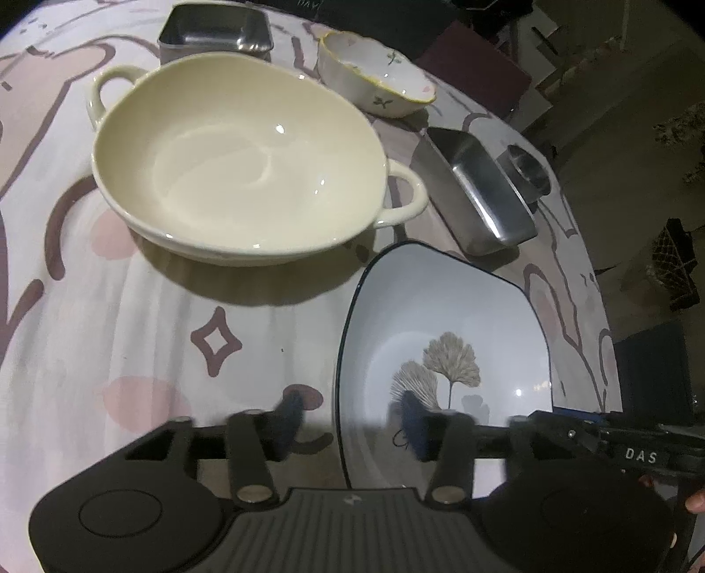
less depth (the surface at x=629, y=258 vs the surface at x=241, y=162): surface at x=241, y=162
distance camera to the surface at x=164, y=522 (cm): 4.5
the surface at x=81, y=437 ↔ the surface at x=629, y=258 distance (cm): 271.7
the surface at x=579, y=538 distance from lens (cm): 3.9
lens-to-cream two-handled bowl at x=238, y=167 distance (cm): 20.5
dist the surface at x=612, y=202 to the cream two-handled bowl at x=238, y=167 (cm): 280.1
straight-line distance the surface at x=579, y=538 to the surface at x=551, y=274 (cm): 41.1
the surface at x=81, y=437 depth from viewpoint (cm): 11.4
